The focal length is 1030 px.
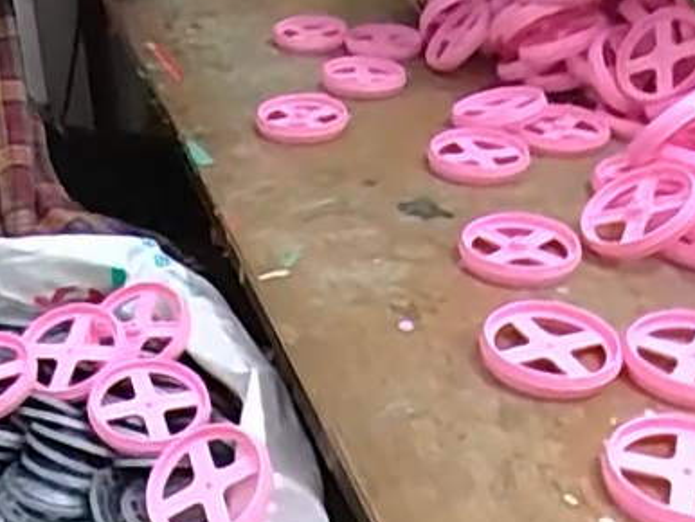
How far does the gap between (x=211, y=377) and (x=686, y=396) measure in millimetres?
247

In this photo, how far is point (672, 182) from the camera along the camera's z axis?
2.009 ft

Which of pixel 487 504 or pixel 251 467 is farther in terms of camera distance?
pixel 251 467

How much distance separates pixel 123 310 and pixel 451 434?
244mm

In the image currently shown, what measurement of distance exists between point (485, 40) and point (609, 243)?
0.966ft

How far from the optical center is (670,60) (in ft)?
2.45

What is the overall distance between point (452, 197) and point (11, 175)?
35.0cm

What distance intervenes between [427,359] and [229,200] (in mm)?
203

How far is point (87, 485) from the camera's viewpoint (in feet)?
1.68

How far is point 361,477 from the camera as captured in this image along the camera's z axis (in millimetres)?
426

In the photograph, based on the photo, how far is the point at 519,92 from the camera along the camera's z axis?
789 millimetres

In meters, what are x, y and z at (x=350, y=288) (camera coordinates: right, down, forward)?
(0.001, 0.016, 0.566)

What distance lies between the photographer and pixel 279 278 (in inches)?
22.67

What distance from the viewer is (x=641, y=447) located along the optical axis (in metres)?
0.44

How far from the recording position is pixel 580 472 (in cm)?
43.9

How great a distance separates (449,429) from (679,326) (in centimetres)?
13.8

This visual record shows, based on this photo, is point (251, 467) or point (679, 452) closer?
point (679, 452)

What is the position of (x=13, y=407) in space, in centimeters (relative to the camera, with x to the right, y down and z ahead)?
(-18.2, 8.0, 54.0)

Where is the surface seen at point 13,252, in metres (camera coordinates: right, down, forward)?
(-0.214, -0.005, 0.642)

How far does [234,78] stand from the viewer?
2.787ft
